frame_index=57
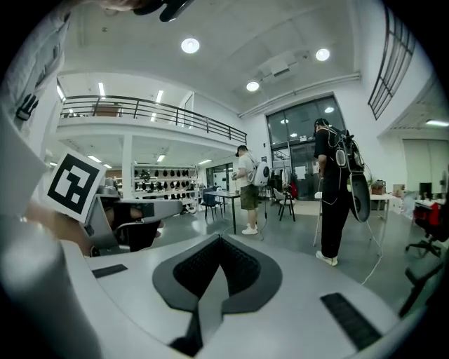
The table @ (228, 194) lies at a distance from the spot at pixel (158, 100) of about five hundred twenty-one centimetres.
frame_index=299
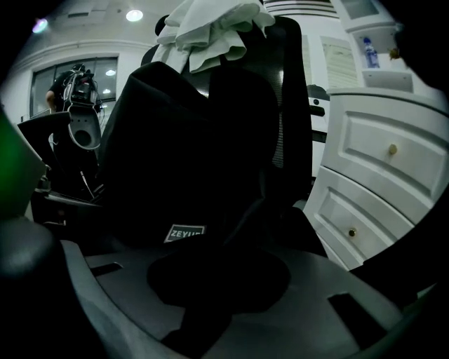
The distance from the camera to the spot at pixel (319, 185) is twenty-eight centimetres.
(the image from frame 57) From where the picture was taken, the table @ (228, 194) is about two hundred twenty-one centimetres away.
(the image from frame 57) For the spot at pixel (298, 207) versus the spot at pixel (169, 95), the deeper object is the spot at pixel (169, 95).
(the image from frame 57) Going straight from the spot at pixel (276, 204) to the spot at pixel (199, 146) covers three hundred sixty-one centimetres.
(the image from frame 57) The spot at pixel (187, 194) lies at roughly three hundred eighty-three centimetres from the camera.
